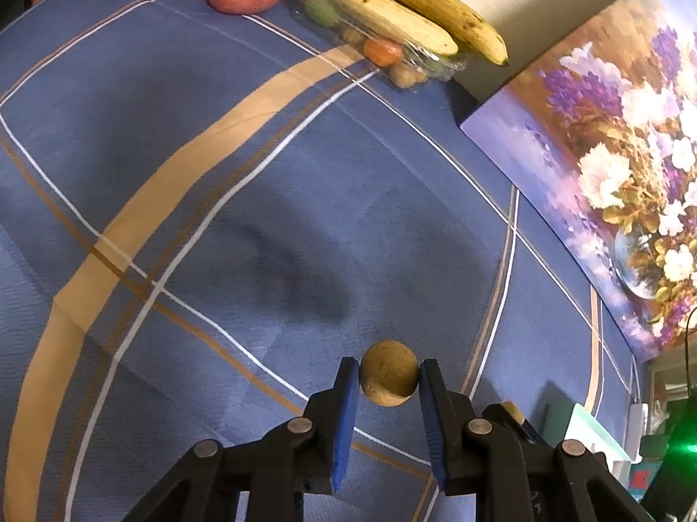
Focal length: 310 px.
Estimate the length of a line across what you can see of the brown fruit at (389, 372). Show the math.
Actual size ≈ 2.8 cm
Edges: (389, 339), (389, 407)
Size in the image = 407 - 339 = 68 px
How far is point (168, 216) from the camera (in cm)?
12.8
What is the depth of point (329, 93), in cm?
20.6
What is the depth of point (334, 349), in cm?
16.3
